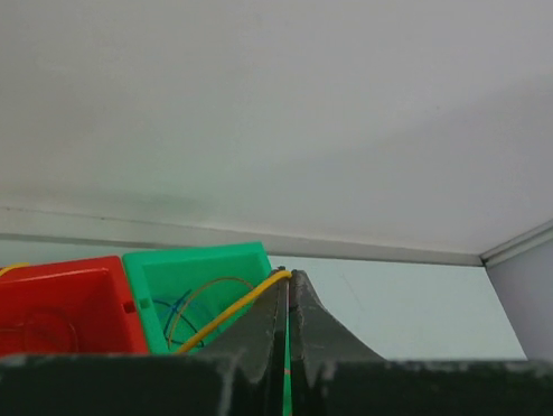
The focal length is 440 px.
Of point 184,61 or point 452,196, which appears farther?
point 452,196

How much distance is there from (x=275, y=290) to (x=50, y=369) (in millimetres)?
91

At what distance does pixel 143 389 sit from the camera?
0.033 meters

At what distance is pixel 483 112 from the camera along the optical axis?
396 mm

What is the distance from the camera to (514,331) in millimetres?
842

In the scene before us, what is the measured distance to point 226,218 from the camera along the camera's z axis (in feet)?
1.459

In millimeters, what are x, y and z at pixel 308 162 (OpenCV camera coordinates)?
(29, -41, 395)

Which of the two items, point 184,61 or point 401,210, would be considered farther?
point 401,210

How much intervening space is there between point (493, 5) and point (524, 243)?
0.690 m

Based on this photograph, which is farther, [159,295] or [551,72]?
[551,72]

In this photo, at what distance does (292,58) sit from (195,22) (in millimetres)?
68

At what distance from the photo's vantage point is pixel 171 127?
0.309m

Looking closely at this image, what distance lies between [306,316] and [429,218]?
0.543 metres

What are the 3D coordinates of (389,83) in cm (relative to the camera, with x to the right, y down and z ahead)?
(8.4, -9.2, 32.7)

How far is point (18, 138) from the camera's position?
282mm

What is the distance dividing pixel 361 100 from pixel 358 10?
8.3 centimetres

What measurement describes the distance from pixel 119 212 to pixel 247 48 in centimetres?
19.4

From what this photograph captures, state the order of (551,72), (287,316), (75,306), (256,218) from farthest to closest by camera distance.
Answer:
(256,218)
(551,72)
(75,306)
(287,316)

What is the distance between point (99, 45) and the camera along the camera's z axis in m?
0.239

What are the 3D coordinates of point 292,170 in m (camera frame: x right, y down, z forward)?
(0.015, -0.033, 0.399)

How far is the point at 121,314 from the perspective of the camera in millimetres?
262

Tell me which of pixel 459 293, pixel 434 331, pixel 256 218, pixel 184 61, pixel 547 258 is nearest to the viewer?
pixel 184 61

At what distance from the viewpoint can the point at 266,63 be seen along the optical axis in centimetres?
28.0
